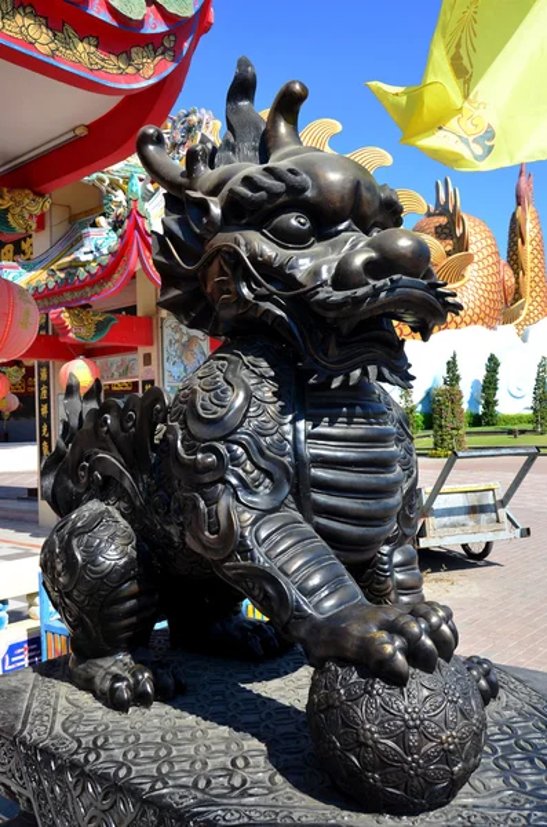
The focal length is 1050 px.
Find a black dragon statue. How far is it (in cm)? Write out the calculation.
Pixel: (256, 427)
Edge pixels: (179, 687), (306, 91)
Size in pixels = sqrt((306 - 179)**2 + (687 - 91)**2) = 609 px
True size ~ 137.7 cm
Depth = focal length * true size / size in pixels = 1050 * 137.7 / 609 = 237.4 cm
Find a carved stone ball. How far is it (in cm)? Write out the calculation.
Pixel: (397, 735)
Edge pixels: (309, 722), (482, 746)
Size in pixels = sqrt((482 - 309)**2 + (746 - 722)**2) = 175 px
True size ~ 33.3 cm
Depth = focal length * true size / size in pixels = 1050 * 33.3 / 175 = 199.8 cm
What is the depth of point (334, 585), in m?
2.15
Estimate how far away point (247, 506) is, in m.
2.23
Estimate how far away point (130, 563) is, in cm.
251.4
